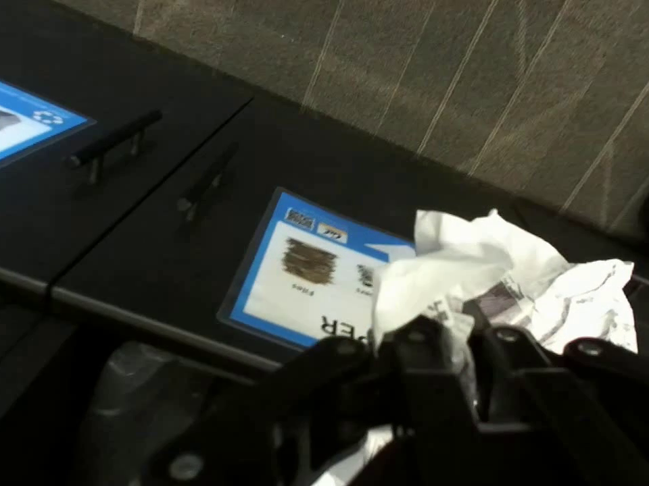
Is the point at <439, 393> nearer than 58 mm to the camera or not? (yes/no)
No.
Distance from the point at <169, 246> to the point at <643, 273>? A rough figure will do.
Approx. 736 mm.
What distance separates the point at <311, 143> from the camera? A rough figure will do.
Approx. 687 mm.
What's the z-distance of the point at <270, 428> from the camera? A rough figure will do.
Approx. 94 mm.
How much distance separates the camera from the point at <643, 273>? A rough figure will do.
Approx. 761 mm.
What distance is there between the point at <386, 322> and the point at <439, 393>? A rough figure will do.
Approx. 45 mm.
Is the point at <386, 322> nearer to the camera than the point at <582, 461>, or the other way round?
The point at <582, 461>.
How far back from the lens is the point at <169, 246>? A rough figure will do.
Approx. 351 mm.
